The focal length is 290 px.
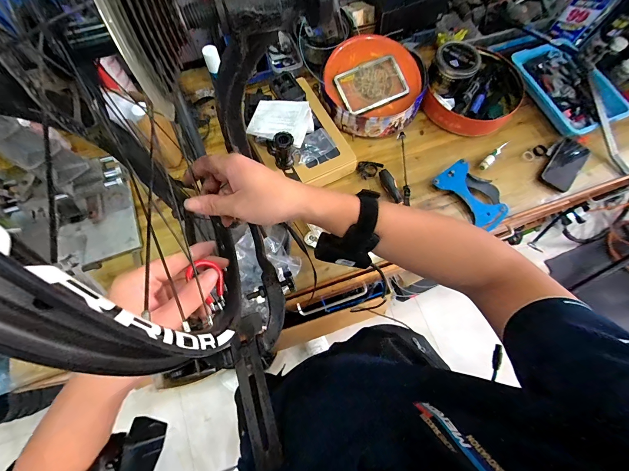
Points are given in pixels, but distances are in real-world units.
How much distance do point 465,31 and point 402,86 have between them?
0.33m

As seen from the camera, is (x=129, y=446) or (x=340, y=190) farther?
(x=340, y=190)

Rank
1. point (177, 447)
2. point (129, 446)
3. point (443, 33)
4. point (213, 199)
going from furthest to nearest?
point (177, 447) > point (443, 33) > point (213, 199) > point (129, 446)

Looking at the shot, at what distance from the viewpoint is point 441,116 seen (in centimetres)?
85.5

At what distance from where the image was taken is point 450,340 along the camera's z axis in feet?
4.67

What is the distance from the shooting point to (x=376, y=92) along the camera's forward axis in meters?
0.81

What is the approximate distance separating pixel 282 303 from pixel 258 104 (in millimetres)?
609

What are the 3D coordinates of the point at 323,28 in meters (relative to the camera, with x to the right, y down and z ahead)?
(0.026, -0.580, 0.808)

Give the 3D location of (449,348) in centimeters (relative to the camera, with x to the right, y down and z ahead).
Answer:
(67.0, 55.8, 143.0)

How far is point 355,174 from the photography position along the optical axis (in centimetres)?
79.6

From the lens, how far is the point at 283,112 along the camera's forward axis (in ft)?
2.31

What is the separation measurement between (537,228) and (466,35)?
3.328 ft

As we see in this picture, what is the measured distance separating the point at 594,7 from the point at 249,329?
1226 millimetres

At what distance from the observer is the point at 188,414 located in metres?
1.32

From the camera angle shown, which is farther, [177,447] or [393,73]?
[177,447]

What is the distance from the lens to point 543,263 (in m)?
1.63

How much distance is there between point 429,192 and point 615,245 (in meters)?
1.62

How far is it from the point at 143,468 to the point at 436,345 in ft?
4.87

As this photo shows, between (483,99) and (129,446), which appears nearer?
(129,446)

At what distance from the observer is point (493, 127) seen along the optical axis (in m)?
0.84

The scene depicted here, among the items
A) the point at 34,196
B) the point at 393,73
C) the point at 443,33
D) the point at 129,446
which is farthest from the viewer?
the point at 443,33

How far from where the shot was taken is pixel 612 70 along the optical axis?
911 mm

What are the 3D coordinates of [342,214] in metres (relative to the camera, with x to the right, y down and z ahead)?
(0.029, -0.023, 0.303)
